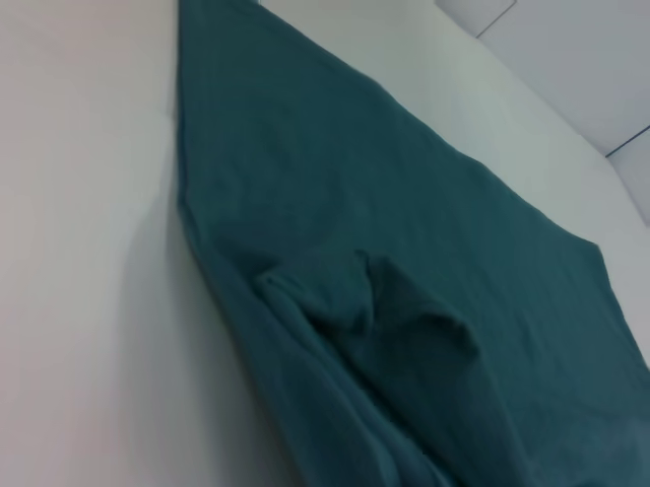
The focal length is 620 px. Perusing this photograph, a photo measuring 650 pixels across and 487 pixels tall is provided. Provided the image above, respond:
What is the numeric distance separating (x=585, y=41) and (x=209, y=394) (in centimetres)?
88.5

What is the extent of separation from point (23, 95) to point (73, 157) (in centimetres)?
3.2

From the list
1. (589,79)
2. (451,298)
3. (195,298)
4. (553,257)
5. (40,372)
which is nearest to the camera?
(40,372)

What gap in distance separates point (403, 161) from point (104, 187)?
274 mm

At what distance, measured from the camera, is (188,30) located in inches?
14.33

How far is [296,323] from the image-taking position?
28.1cm

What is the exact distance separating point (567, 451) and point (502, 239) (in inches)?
7.50

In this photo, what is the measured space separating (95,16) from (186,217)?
0.413 ft

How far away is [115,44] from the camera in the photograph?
312 millimetres

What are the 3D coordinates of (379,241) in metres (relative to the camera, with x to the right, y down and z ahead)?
(0.038, -0.004, 0.382)

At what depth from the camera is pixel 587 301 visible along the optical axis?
591 mm

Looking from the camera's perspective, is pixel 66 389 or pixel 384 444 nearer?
pixel 66 389

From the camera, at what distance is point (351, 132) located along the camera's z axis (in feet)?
1.44

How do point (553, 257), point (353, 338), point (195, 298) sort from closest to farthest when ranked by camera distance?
point (195, 298), point (353, 338), point (553, 257)

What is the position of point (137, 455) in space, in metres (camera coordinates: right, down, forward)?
(-0.058, 0.066, 0.199)

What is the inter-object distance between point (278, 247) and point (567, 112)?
855mm

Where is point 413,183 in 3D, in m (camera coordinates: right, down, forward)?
(0.072, -0.049, 0.468)

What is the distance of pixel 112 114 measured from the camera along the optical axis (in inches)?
11.07

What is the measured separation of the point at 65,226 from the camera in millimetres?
229

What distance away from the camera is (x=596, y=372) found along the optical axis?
0.51m

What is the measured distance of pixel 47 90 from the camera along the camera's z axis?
26.2cm

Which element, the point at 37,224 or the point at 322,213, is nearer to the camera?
the point at 37,224

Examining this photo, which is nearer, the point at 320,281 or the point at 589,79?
the point at 320,281
